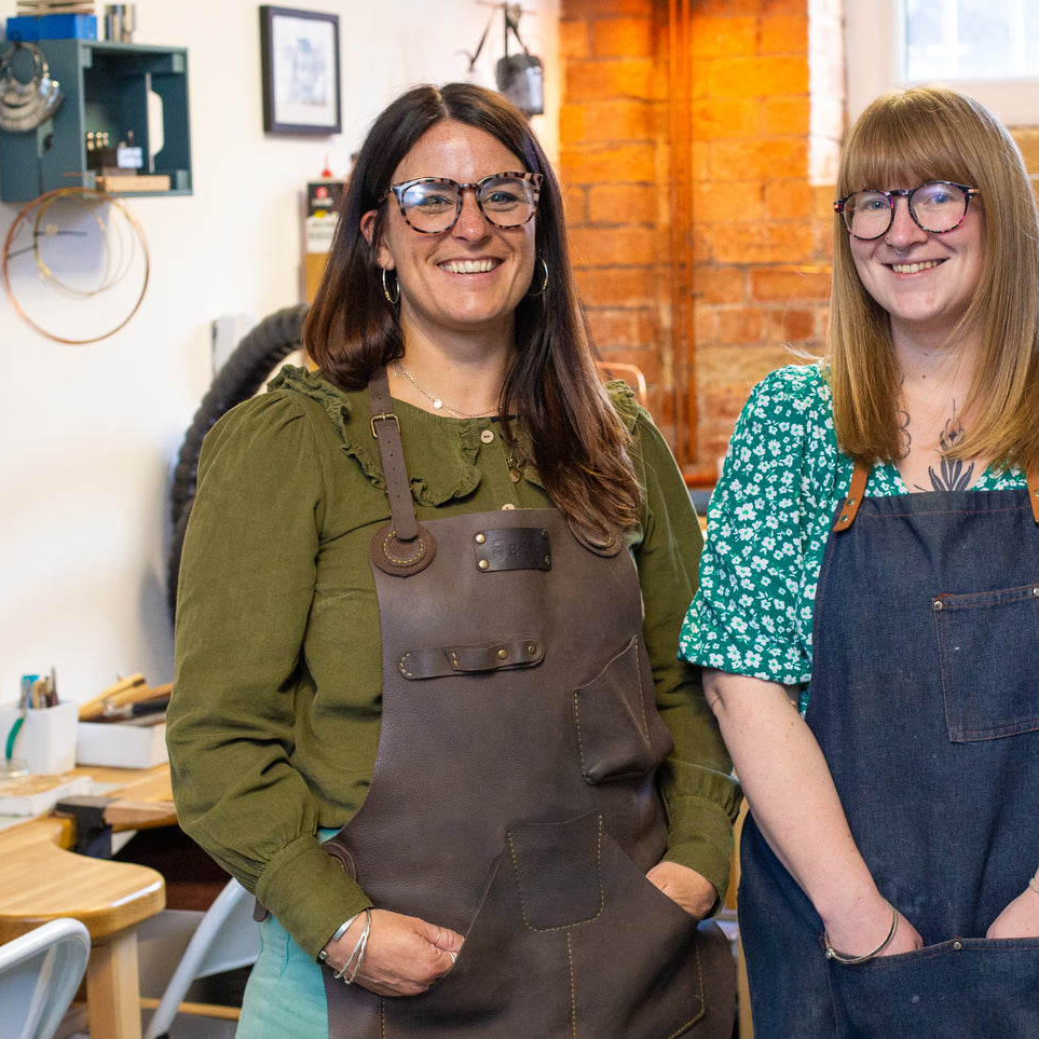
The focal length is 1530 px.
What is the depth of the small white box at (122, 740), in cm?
256.6
